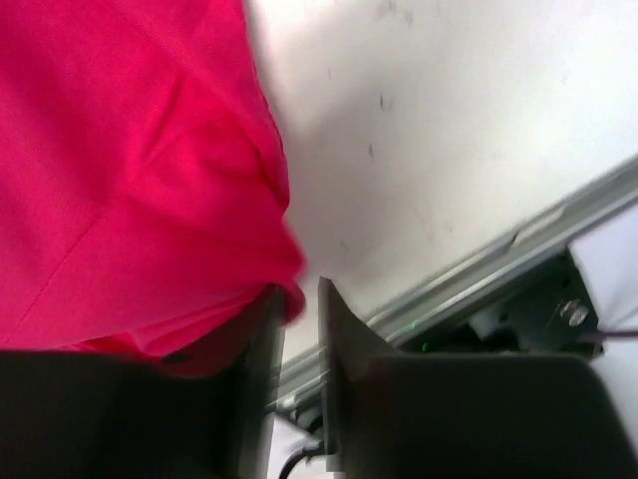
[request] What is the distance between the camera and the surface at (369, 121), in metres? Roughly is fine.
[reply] 0.17
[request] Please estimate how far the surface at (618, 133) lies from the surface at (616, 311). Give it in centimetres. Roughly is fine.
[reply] 13
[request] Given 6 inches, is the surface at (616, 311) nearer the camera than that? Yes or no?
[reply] no
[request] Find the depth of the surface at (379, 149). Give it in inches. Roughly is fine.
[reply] 7
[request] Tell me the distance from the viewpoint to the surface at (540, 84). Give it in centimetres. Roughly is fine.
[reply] 17
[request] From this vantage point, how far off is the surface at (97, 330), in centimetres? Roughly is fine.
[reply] 19
